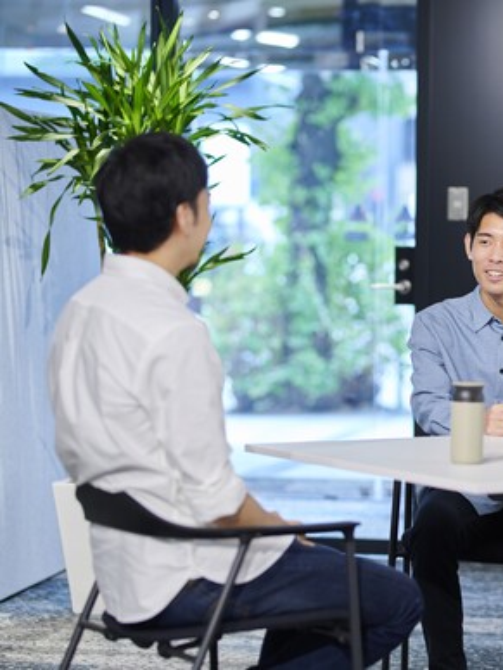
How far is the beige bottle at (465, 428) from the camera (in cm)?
493.0
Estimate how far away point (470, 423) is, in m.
4.897
